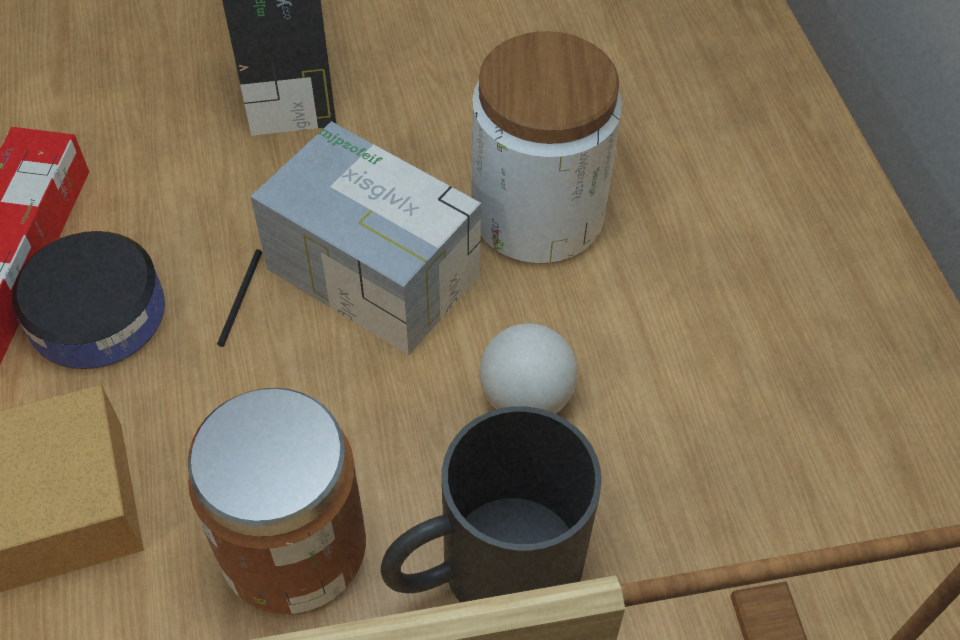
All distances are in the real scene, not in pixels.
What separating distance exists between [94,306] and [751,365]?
15.64 inches

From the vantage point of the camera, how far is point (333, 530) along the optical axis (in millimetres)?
553

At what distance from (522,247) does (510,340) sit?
10.0 cm

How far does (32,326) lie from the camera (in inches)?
26.50

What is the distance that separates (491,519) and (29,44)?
51.6 cm

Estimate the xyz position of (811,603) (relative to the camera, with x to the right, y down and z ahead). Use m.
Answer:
(0.179, 0.153, 0.618)

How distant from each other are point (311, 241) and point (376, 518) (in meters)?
0.166

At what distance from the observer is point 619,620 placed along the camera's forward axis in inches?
13.79

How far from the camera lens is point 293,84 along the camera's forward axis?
0.774m

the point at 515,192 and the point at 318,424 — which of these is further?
the point at 515,192

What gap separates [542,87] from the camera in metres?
0.661

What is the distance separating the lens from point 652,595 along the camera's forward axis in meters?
0.347

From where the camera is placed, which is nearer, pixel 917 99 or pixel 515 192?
pixel 515 192

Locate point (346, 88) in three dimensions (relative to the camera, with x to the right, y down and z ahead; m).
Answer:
(-0.097, -0.169, 0.836)

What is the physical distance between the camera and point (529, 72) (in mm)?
668

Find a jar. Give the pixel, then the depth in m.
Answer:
(278, 499), 0.528 m

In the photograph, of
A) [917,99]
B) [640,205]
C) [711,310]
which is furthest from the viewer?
[917,99]

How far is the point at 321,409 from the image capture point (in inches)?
21.85
